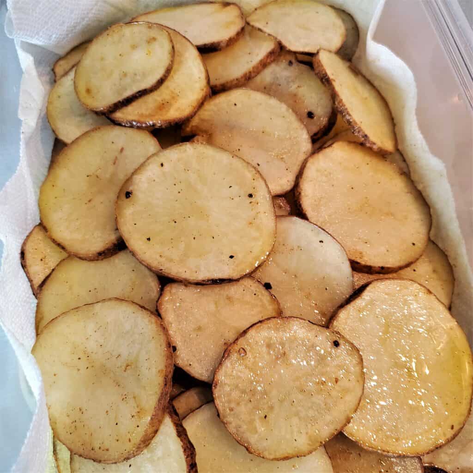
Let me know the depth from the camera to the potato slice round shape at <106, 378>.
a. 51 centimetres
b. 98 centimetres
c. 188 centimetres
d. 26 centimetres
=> d
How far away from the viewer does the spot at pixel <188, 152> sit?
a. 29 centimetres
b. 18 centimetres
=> a
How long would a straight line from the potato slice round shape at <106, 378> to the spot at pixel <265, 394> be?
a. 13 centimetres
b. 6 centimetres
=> b
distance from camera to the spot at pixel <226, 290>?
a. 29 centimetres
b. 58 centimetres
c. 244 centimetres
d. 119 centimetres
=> a
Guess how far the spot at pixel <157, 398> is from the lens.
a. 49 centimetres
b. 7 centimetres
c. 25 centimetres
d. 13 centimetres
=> c
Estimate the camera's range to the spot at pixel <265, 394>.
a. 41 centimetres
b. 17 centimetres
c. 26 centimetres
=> c
